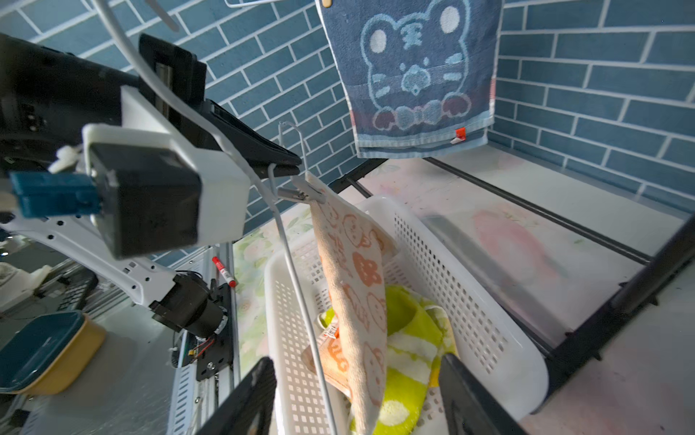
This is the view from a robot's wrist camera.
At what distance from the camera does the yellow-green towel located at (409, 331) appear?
32.1 centimeters
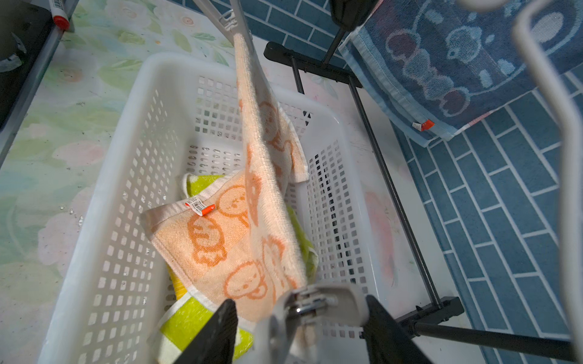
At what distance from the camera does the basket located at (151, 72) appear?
21.4 centimeters
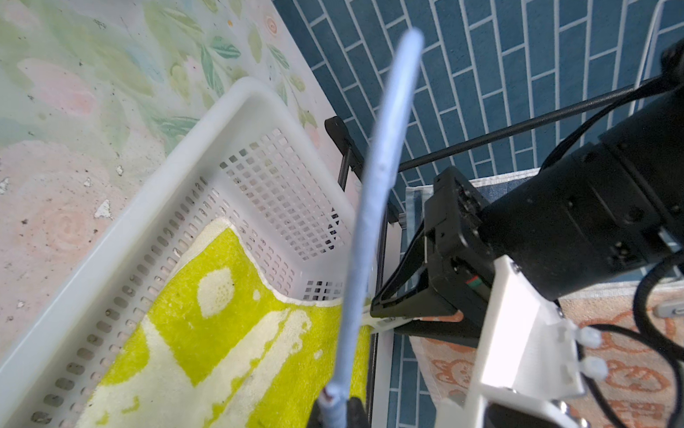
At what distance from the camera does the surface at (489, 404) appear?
11.1 centimeters
